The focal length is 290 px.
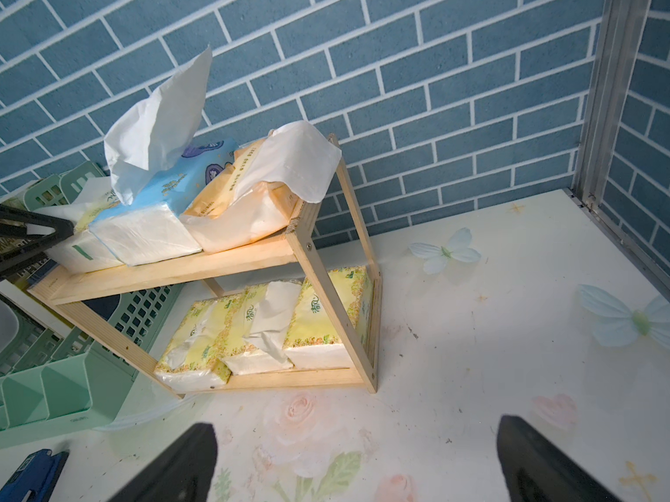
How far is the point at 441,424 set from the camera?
11.96 inches

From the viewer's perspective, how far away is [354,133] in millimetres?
490

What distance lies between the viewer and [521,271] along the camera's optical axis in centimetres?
40.6

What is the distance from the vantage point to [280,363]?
38.1 cm

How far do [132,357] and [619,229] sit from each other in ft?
2.444

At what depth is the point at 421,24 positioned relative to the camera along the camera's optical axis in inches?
15.56

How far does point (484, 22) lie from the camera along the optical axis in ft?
1.268

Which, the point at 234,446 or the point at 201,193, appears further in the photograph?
the point at 234,446

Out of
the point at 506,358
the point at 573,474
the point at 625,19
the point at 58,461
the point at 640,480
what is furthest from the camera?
the point at 58,461

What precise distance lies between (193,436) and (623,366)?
39.8cm

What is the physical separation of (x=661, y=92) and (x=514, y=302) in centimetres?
29.1

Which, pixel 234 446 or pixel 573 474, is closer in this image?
pixel 573 474

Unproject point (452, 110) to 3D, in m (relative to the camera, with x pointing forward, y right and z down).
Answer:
(0.454, 0.183, -0.203)

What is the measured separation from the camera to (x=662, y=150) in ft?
1.159

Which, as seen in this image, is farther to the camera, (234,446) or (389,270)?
(389,270)

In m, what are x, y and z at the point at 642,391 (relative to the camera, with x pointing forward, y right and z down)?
(0.263, 0.297, 0.127)

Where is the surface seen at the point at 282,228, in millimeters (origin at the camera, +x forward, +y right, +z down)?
(243, -42, -17)

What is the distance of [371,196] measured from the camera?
0.558 meters

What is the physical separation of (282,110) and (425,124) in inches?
9.02

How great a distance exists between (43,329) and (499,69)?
35.76 inches

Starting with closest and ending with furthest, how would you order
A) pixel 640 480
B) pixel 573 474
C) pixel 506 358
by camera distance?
pixel 573 474 → pixel 640 480 → pixel 506 358

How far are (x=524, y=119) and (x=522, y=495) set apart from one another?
518mm

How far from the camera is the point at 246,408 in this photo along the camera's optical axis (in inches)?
15.79
